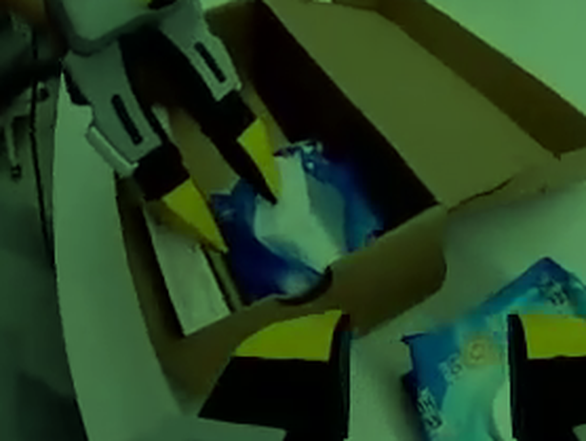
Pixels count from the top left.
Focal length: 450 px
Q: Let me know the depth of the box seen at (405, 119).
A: 0.258 m.
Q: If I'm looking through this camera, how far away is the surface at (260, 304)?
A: 0.193 m.
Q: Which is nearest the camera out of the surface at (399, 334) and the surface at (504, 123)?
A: The surface at (399, 334).
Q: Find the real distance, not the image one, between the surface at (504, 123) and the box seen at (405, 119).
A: 0.103 m.
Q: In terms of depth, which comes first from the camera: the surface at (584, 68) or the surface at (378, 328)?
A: The surface at (378, 328).
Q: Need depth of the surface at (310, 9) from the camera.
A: 0.378 m.
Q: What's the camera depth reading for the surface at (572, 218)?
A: 0.270 m.
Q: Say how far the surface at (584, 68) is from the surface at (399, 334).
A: 0.328 m.
